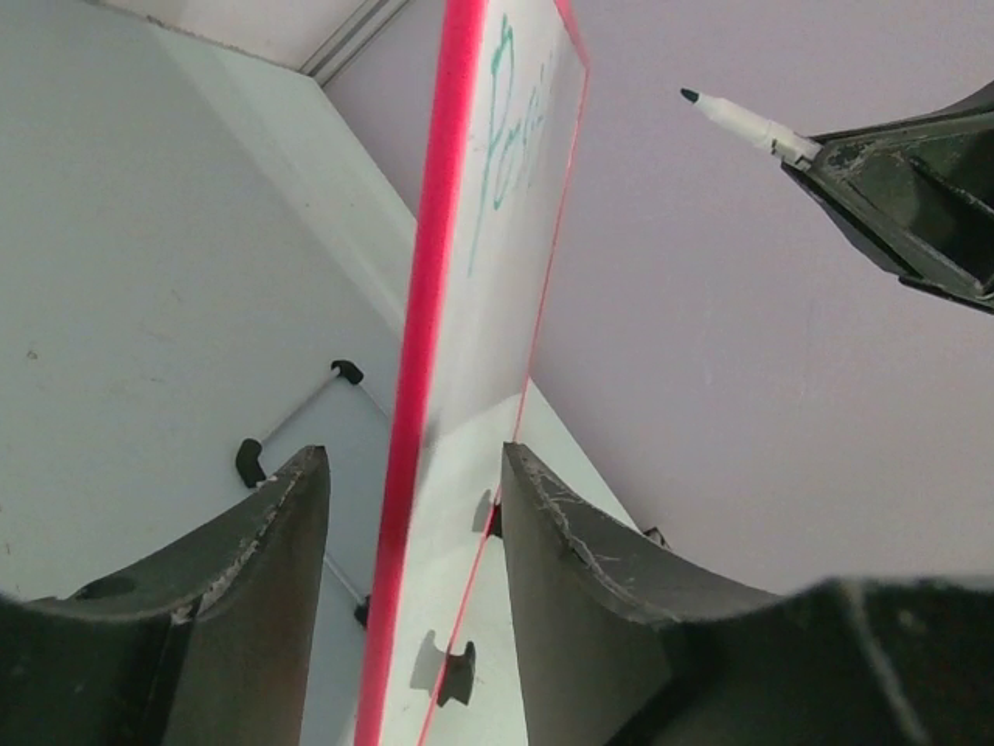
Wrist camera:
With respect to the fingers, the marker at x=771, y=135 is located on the right.
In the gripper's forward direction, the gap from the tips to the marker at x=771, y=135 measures 13.7 cm.
